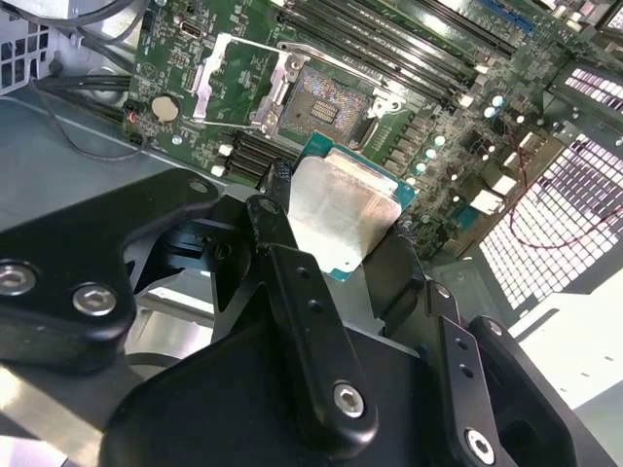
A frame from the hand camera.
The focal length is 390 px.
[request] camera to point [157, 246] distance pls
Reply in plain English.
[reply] From the viewpoint of this photo, point [157, 246] is 9.9cm away.
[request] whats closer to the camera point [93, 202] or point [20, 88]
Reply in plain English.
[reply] Of point [93, 202] and point [20, 88], the one in front from the camera's view is point [93, 202].
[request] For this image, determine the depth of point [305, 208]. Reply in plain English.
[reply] Along the camera's viewing axis, point [305, 208] is 13.5cm out.
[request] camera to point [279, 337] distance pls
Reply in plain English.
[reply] By my estimate, point [279, 337] is 7.5cm from the camera.
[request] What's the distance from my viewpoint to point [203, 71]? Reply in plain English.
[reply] From the viewpoint of this photo, point [203, 71] is 23.9cm away.
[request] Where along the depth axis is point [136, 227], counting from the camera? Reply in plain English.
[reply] The scene depth at point [136, 227] is 8.0cm.
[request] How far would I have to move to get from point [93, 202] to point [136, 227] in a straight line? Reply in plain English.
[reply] In the real scene, point [93, 202] and point [136, 227] are separated by 1.0cm, point to point.
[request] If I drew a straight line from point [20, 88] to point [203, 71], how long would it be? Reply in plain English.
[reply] Point [20, 88] and point [203, 71] are 16.3cm apart.
